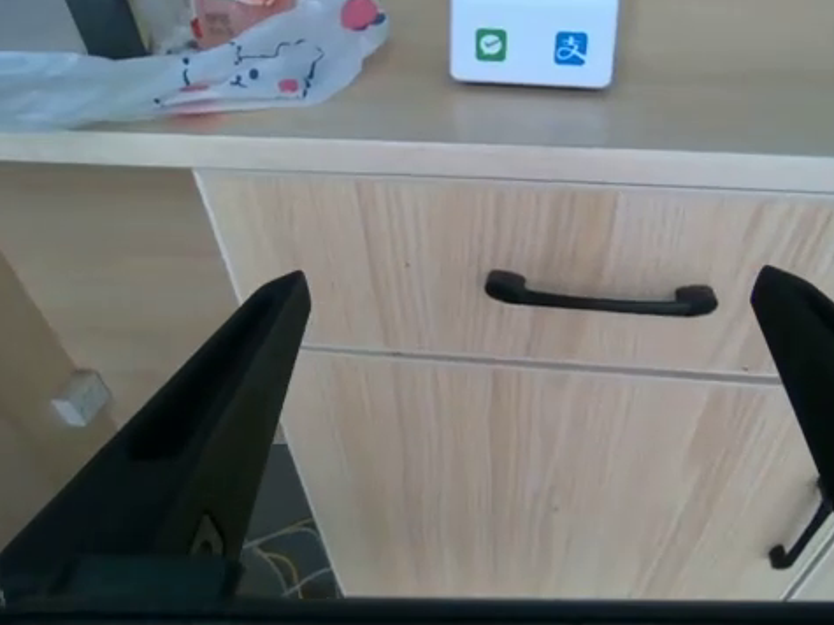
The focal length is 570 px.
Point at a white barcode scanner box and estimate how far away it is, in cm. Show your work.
Position in the image: (532, 39)
Edges: (450, 42), (617, 42)
Apparent size = 617 - 450 = 167 px
True size ~ 9.7 cm
Depth = focal length * true size / apparent size = 570 * 9.7 / 167 = 33.1 cm
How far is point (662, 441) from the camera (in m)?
0.481
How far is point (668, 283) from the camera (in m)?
0.372
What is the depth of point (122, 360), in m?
1.115
